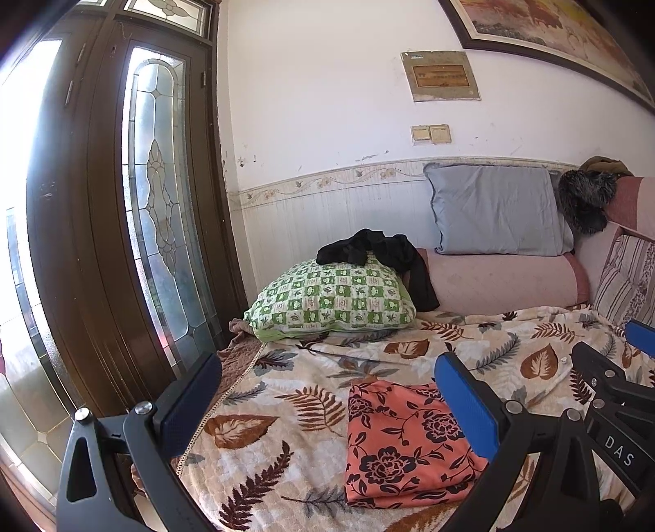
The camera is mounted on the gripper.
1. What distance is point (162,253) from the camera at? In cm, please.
86.4 centimeters
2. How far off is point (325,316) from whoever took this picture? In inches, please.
28.7 inches
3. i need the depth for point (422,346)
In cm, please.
64.4 centimeters
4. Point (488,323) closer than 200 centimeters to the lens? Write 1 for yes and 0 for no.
1
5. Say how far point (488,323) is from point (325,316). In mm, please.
536 millimeters
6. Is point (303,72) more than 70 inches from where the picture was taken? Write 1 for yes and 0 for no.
0
